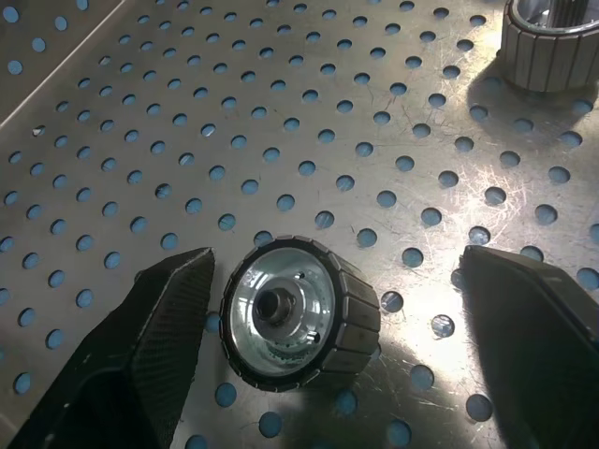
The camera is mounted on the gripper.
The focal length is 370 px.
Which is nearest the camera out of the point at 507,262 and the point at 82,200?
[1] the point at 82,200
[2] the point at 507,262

[2] the point at 507,262

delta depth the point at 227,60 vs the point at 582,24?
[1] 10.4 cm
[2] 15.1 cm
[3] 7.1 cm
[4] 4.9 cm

[4] 4.9 cm

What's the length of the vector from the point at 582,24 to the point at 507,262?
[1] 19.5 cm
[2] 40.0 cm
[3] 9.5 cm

[3] 9.5 cm

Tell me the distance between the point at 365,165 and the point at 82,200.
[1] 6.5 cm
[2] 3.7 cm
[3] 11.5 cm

[3] 11.5 cm

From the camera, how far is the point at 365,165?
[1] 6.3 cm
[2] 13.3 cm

[2] 13.3 cm

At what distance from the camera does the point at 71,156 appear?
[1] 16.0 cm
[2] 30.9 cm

[1] 16.0 cm

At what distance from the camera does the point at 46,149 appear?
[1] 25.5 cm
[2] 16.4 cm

[2] 16.4 cm

